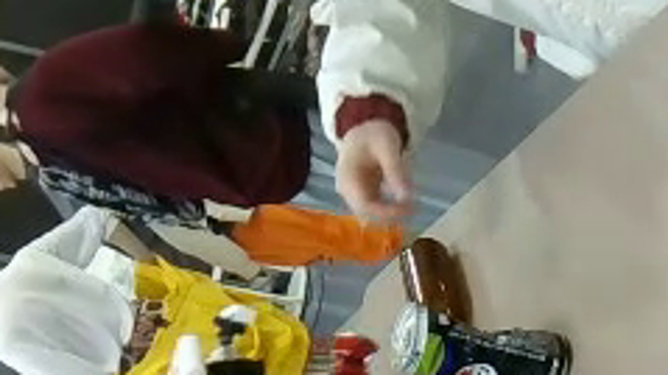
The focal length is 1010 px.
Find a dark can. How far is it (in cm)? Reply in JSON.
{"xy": [437, 348], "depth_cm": 75.3}
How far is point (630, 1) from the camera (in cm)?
80.2
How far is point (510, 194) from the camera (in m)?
0.961
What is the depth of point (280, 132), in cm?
220.7
